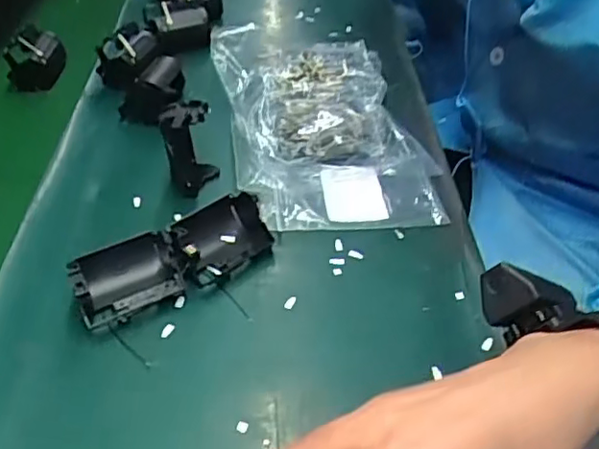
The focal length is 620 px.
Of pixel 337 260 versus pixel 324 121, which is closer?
pixel 337 260

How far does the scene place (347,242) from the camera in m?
0.489

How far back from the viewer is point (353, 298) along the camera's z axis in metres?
0.450

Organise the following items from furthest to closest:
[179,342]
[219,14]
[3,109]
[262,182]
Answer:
[219,14], [3,109], [262,182], [179,342]

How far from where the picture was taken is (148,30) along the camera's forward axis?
27.11 inches

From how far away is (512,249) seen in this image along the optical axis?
680 millimetres

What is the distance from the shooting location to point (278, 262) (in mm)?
476

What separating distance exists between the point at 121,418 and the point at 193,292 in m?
0.105

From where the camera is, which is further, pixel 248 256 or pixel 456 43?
pixel 456 43

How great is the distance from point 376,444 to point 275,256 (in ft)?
0.760

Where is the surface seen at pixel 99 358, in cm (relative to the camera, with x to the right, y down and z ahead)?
(-13.1, 8.8, 40.6)

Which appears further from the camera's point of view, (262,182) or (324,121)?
(324,121)

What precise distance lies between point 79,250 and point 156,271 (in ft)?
0.262

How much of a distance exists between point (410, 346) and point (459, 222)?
0.439ft

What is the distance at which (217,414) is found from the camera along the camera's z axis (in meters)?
0.375

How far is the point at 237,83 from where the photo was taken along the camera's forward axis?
633 millimetres

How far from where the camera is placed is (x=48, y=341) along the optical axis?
419 mm

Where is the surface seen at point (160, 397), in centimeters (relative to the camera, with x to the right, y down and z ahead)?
(-8.6, 10.7, 38.2)

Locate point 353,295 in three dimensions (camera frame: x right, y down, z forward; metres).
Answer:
(0.040, 0.052, 0.452)

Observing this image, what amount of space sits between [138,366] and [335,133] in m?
0.279

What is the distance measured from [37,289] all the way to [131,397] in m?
0.135

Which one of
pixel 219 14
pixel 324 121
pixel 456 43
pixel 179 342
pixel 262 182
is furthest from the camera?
pixel 456 43

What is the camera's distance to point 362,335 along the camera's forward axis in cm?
42.6
